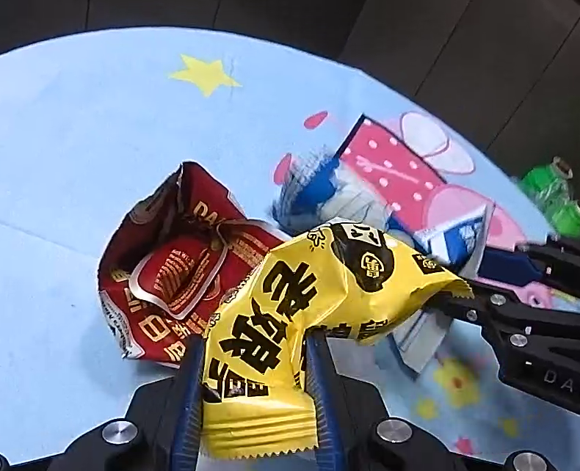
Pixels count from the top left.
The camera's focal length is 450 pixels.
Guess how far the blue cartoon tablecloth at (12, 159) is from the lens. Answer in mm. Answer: 209 mm.
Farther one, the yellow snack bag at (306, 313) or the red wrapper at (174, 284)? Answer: The red wrapper.
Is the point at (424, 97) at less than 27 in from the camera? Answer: No.
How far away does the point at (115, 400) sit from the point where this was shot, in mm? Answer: 158 mm.
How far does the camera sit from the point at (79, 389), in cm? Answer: 15.5 cm.
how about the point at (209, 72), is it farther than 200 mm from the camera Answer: Yes.
